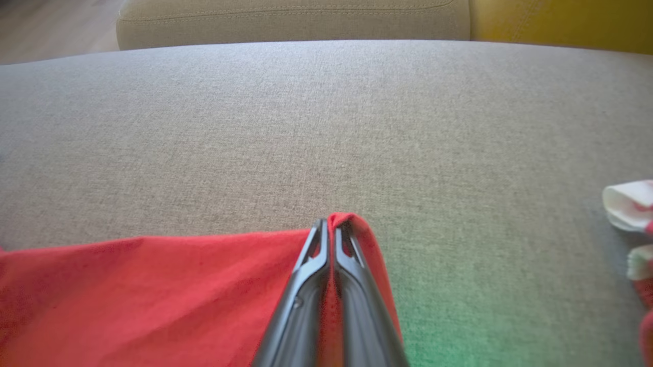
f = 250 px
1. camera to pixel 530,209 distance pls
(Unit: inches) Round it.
5 in
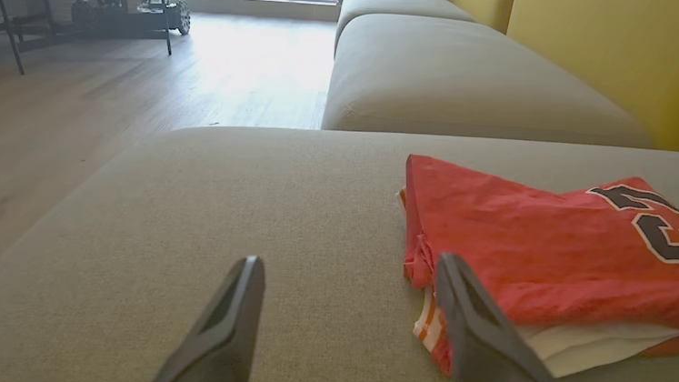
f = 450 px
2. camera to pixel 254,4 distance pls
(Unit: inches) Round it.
148 in
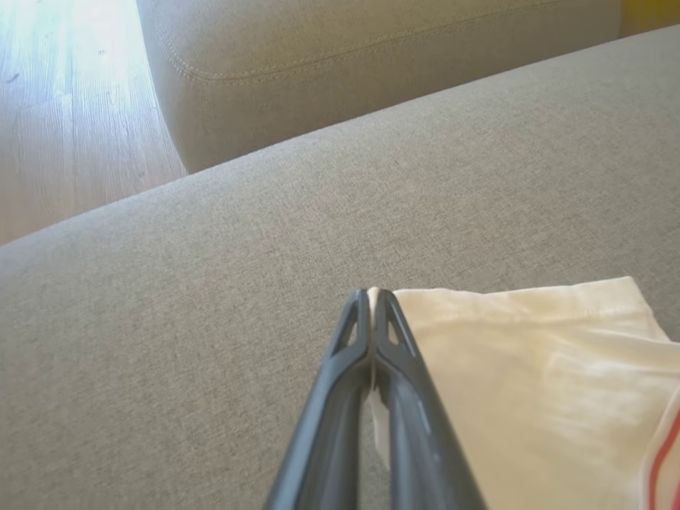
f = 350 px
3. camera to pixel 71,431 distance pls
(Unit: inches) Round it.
6 in
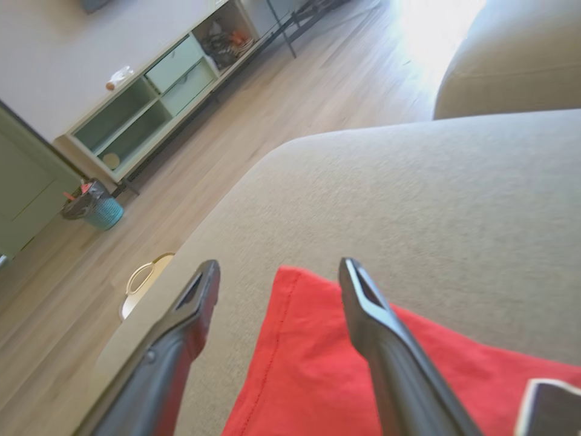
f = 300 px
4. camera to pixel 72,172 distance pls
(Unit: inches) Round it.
81 in
